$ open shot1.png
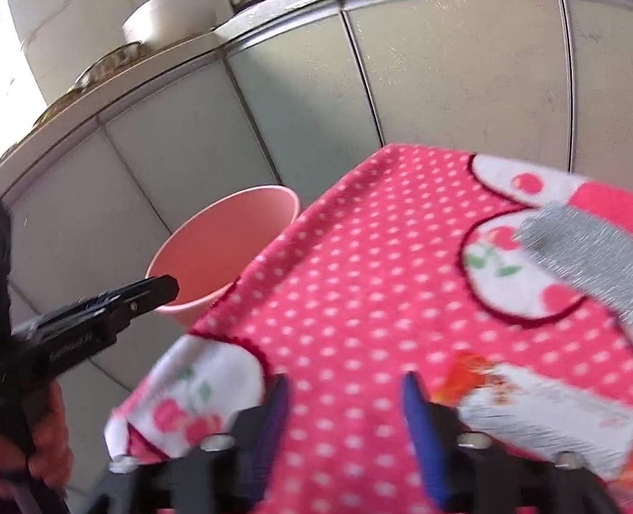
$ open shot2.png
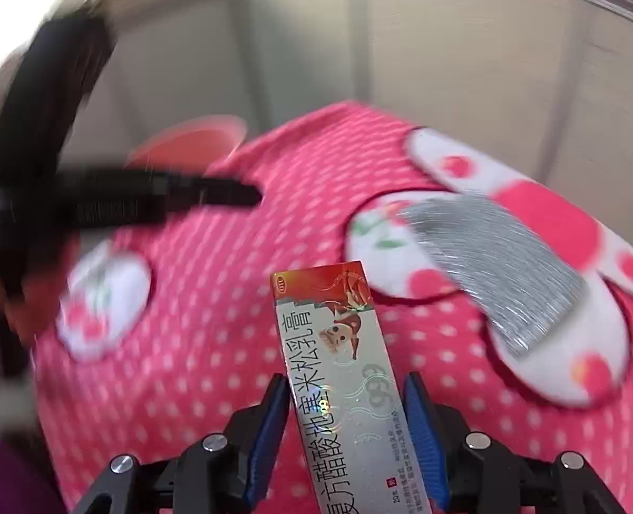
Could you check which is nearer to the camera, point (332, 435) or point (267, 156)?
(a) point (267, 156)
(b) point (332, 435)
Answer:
b
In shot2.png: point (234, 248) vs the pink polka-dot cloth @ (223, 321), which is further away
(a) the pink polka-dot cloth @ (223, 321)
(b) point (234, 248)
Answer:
b
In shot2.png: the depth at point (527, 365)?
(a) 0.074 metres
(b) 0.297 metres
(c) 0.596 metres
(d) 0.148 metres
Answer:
d
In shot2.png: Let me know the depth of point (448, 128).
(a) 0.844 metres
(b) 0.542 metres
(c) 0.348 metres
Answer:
b
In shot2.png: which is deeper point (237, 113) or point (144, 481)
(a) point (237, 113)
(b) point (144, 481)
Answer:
a
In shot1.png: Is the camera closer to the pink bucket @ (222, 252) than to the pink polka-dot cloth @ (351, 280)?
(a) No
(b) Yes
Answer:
a
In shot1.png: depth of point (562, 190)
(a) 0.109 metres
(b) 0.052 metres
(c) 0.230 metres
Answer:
c
